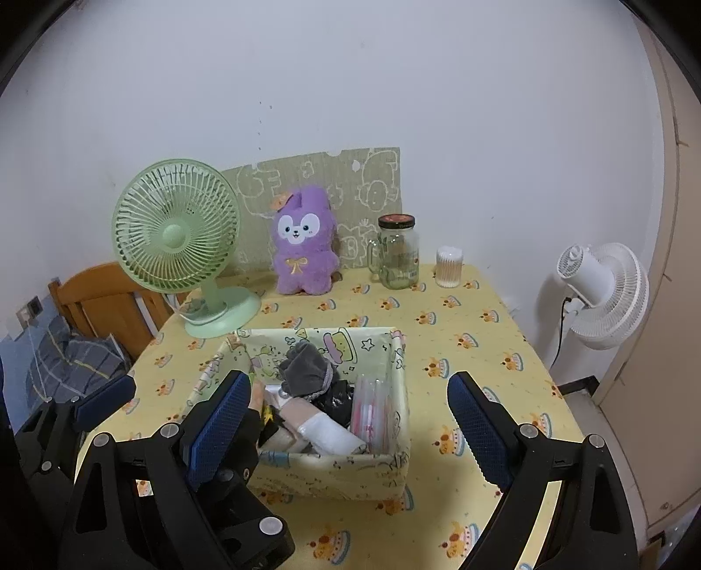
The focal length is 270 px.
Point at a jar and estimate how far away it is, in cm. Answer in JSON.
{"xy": [393, 254], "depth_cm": 51.0}
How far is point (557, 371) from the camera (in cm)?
86.3
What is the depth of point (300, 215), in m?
0.525
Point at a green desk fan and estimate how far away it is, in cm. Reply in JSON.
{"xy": [176, 220], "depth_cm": 31.8}
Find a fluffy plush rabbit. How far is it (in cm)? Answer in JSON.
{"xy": [305, 262], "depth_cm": 52.7}
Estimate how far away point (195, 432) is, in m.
0.068
